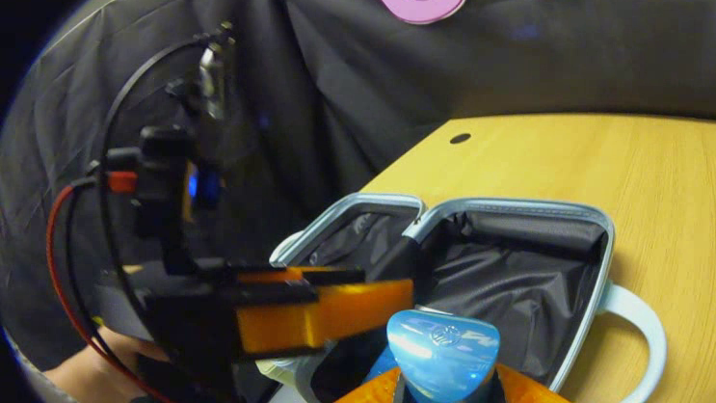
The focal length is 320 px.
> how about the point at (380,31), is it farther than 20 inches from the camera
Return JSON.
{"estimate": true}
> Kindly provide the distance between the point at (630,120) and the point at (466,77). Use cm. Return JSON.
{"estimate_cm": 41.7}
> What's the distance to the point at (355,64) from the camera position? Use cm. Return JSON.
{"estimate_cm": 92.5}
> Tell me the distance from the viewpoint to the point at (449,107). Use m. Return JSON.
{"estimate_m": 0.807}
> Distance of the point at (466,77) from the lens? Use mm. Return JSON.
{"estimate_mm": 699}
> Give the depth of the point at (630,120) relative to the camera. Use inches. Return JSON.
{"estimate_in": 16.6}
